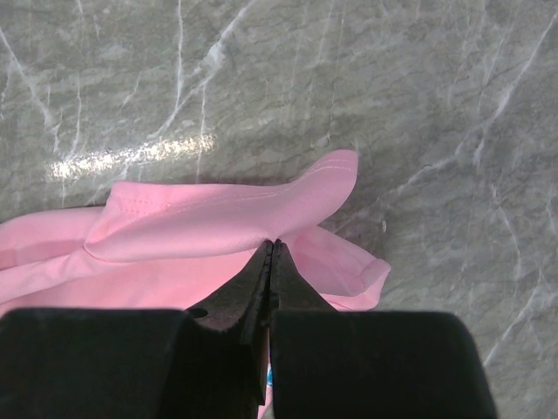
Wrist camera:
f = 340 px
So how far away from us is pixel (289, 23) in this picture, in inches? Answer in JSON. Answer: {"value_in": 9.9}
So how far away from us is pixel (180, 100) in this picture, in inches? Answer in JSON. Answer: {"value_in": 10.3}
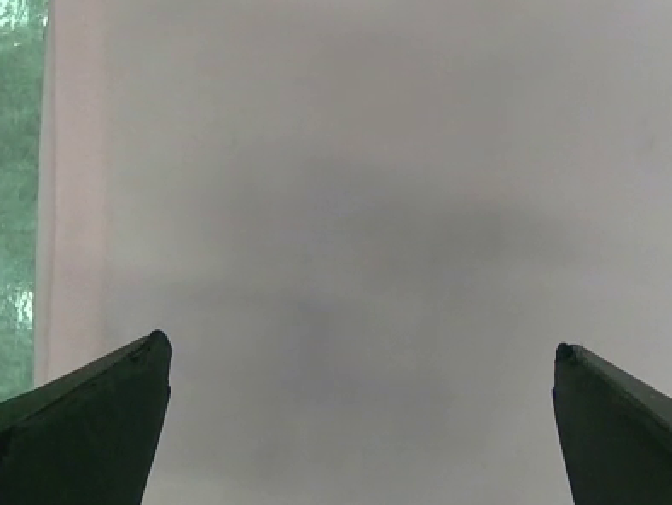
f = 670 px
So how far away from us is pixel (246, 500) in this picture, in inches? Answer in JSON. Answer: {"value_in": 10.6}
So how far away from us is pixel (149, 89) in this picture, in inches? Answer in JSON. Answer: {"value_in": 9.3}
